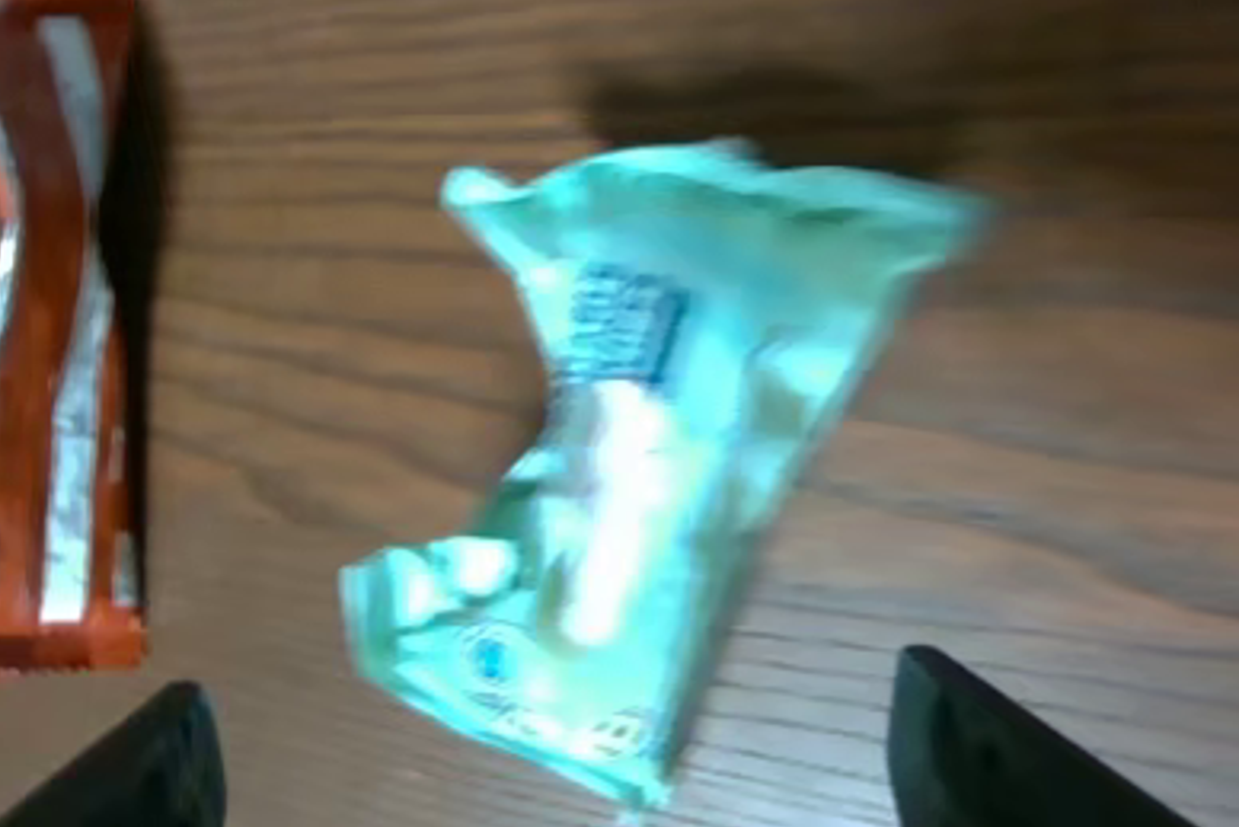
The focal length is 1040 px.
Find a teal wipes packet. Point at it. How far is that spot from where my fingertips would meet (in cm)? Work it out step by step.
Where the fingertips would meet: pixel (525, 759), depth: about 9.5 cm
Teal wipes packet: pixel (716, 269), depth: about 14.9 cm
Ahead = object depth - fingertip depth = 14.9 - 9.5 = 5.4 cm
Right of the fingertips: about 2.8 cm
Down from the fingertips: about -5.1 cm
Distance = sqrt(ahead^2 + right^2 + down^2) = sqrt(5.4^2 + 2.8^2 + (-5.1)^2) = 7.9 cm
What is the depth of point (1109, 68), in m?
0.163
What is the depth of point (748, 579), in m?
0.192
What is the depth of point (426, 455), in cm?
22.5
